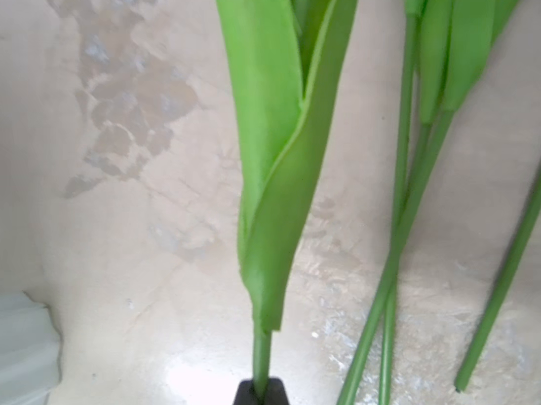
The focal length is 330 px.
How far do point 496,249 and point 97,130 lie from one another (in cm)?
24.0

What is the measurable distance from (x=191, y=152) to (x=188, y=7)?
8.6 centimetres

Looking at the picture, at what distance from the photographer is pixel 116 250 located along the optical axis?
0.697ft

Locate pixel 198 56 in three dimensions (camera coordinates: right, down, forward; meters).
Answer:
(-0.044, -0.083, 0.205)

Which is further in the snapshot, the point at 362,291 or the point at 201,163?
the point at 201,163

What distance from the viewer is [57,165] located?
233mm

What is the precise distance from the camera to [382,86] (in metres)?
0.173

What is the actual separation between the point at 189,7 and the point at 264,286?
190mm

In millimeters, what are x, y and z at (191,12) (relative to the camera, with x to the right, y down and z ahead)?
(-49, -110, 209)

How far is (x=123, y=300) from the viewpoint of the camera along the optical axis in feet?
0.684

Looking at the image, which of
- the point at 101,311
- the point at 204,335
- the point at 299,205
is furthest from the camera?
the point at 101,311

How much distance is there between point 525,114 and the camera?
0.154 meters

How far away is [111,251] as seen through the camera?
0.702ft

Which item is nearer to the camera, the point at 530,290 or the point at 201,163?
the point at 530,290

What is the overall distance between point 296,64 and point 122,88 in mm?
184

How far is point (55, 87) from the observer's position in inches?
9.40

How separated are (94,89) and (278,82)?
202 millimetres

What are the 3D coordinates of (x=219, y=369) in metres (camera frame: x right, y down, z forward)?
(-0.029, 0.089, 0.186)

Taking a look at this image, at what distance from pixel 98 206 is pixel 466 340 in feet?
0.729

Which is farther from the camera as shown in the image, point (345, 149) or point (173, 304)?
point (173, 304)

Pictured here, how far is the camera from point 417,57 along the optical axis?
0.163m

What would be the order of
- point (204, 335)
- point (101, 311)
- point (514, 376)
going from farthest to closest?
point (101, 311) → point (204, 335) → point (514, 376)

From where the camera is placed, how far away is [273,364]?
6.97 inches
